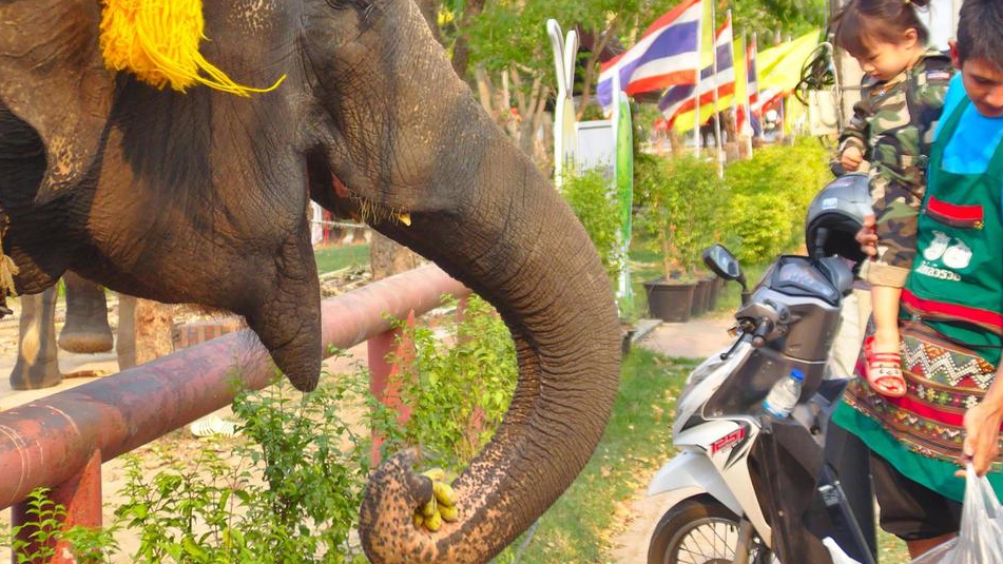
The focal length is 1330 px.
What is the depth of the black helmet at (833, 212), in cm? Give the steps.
Edge pixels: (854, 173), (854, 263)
Actual size ~ 27.6 cm
Apparent size = 263 - 173 = 90 px
Depth = focal length * actual size / apparent size = 1330 * 27.6 / 90 = 407.9 cm
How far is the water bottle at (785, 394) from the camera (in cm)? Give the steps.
Edge pixels: (799, 370), (771, 417)
Actual size ~ 16.5 cm
Apparent size = sqrt((799 - 771)**2 + (417 - 370)**2) = 55 px
Depth = focal length * actual size / apparent size = 1330 * 16.5 / 55 = 399.0 cm
